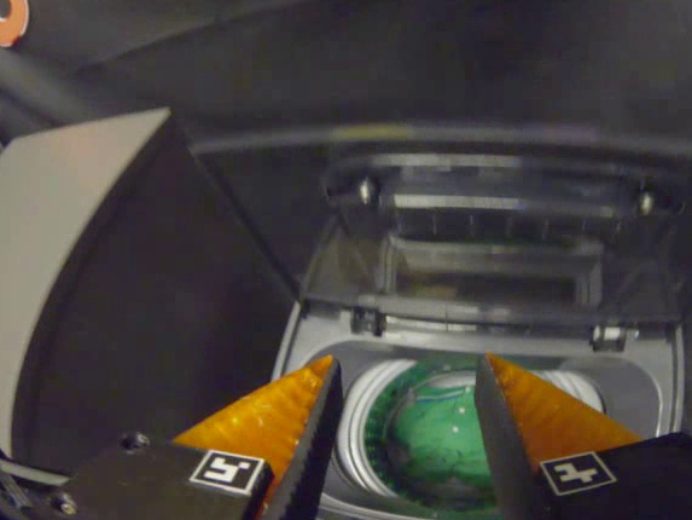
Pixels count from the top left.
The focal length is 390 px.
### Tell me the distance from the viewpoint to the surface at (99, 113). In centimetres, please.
63.0 cm

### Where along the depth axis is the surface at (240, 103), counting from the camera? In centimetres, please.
58.5 cm

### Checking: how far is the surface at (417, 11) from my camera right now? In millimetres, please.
386 mm

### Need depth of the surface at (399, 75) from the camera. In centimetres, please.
49.4 cm

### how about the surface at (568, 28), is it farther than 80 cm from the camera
no

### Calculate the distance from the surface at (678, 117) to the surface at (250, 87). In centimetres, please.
66.8 cm

